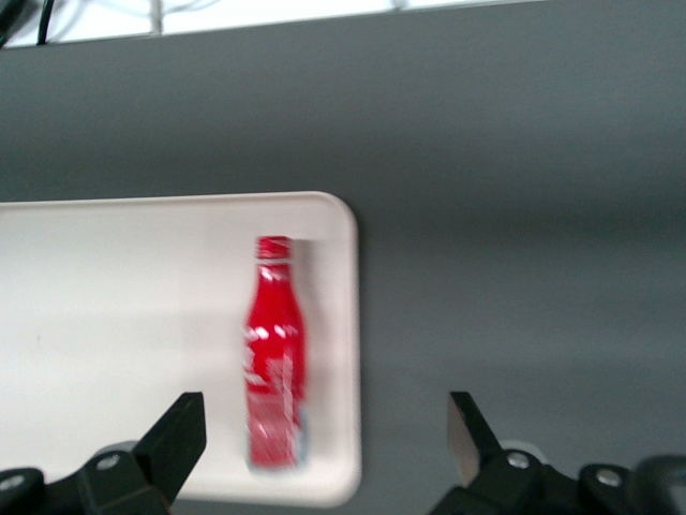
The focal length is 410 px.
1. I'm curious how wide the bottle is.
Approx. 47 millimetres
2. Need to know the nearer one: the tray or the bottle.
The bottle
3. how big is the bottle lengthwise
Approx. 190 millimetres
